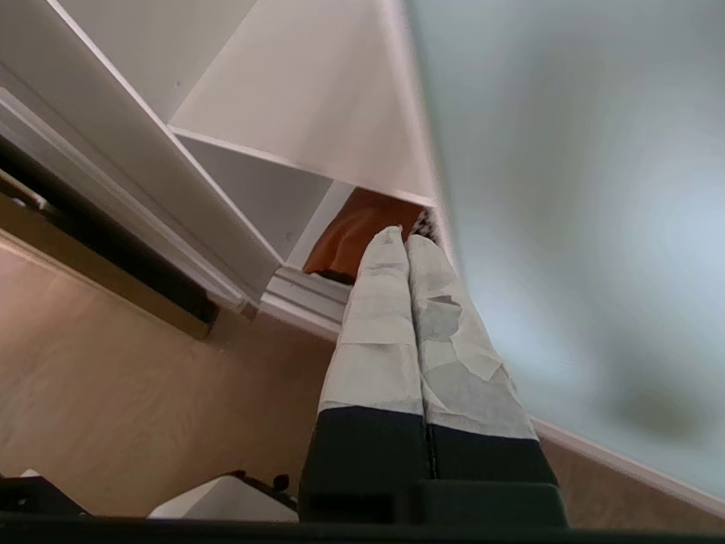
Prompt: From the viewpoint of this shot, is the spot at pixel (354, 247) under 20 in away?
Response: no

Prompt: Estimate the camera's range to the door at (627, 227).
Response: 271 mm

